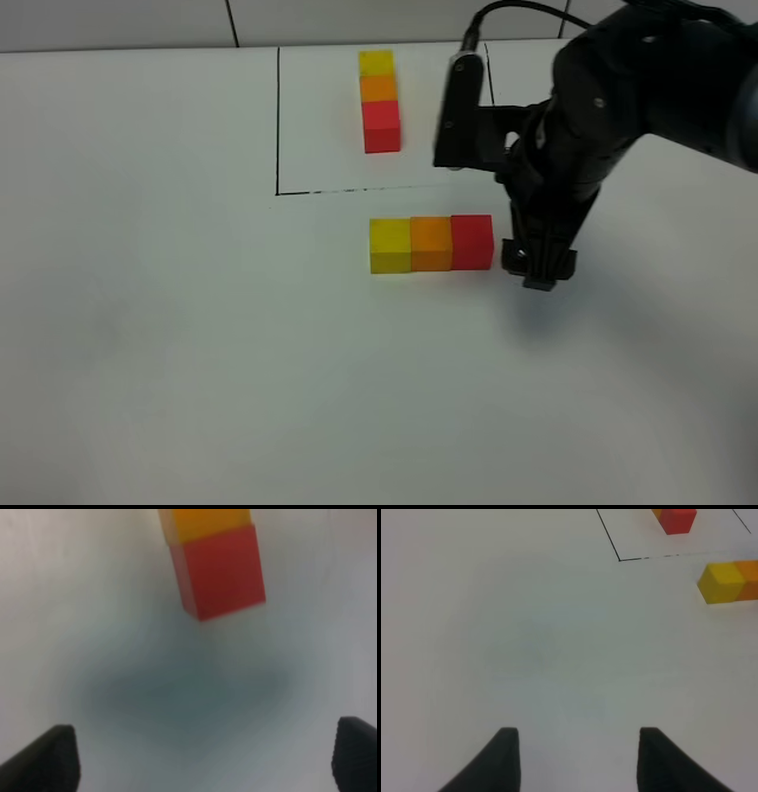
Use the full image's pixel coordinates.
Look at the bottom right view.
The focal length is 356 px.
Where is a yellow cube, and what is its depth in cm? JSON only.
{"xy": [720, 583], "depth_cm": 47.6}
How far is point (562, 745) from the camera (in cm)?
35.2
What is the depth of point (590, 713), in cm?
37.6
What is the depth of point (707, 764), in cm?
35.2
